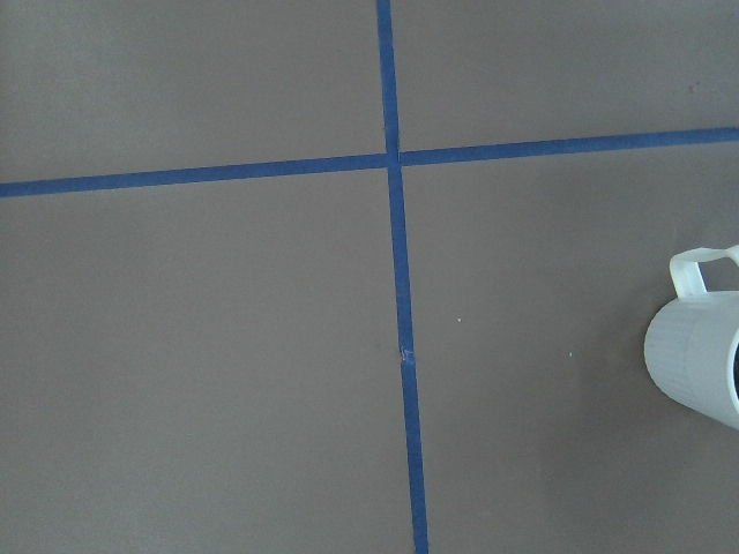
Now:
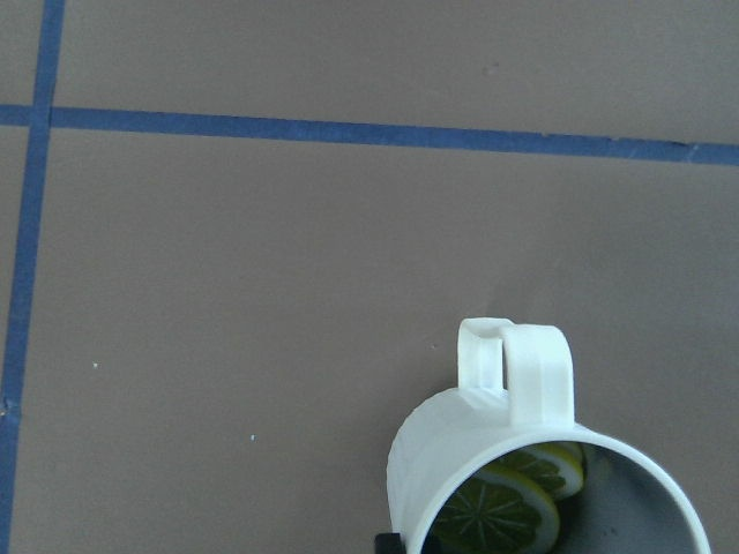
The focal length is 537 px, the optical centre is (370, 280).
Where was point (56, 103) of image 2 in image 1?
[401, 149]
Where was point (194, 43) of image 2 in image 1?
[490, 96]
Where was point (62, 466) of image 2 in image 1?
[445, 389]
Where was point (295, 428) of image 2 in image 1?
[595, 345]
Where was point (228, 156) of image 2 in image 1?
[524, 170]
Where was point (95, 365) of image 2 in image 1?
[456, 320]
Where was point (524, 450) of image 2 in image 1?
out of view
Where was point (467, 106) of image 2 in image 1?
[682, 114]
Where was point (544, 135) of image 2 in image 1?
[737, 127]
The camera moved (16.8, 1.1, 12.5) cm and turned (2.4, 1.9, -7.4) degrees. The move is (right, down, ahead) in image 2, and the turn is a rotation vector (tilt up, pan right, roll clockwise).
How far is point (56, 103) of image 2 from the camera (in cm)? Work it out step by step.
Match in image 1: (401, 149)
Lens distortion: small
With the camera's turn undone = (401, 149) rotated by (-2.4, -1.9, 7.4) degrees = (398, 177)
Parallax in x = 398 − 56 = 342 px
Pixels from centre = 398 − 370 = 28 px
Depth = (focal length × move right − pixels from centre × move ahead) ÷ parallax = (537 × 16.8 − 28 × 12.5) ÷ 342 = (9021.6 − 350) ÷ 342 = 8671.6 ÷ 342 = 25.4 cm
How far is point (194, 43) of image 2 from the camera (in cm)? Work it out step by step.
Match in image 1: (490, 96)
Lens distortion: small
With the camera's turn undone = (490, 96) rotated by (-2.4, -1.9, 7.4) degrees = (491, 137)
Parallax in x = 491 − 194 = 297 px
Pixels from centre = 491 − 370 = 121 px
Depth = (focal length × move right − pixels from centre × move ahead) ÷ parallax = (537 × 16.8 − 121 × 12.5) ÷ 297 = (9021.6 − 1512.5) ÷ 297 = 7509.1 ÷ 297 = 25.3 cm
